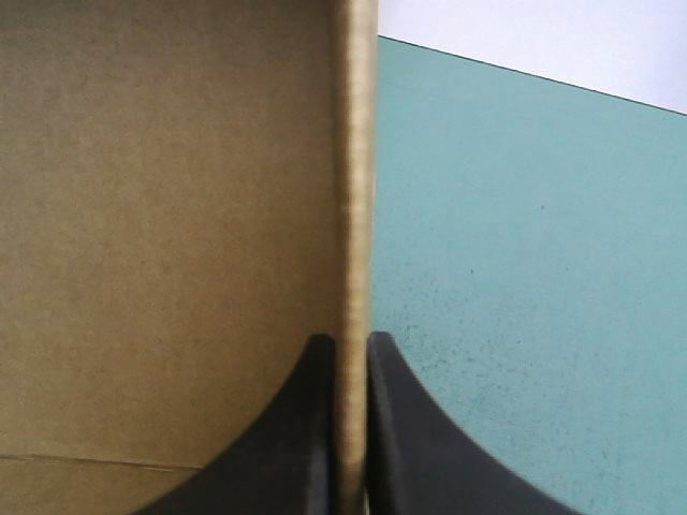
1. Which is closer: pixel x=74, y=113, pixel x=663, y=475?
pixel x=74, y=113
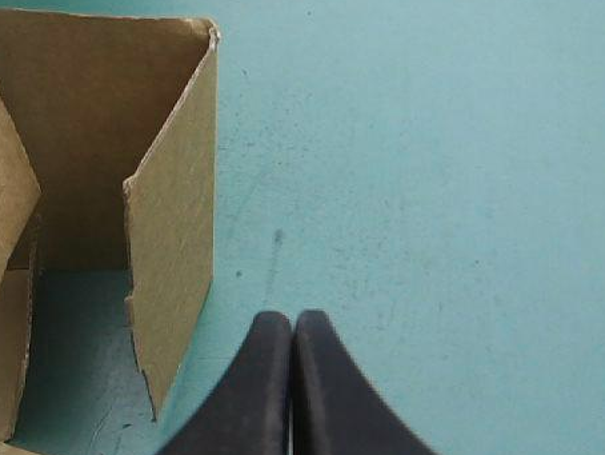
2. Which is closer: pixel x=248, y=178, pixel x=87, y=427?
pixel x=87, y=427
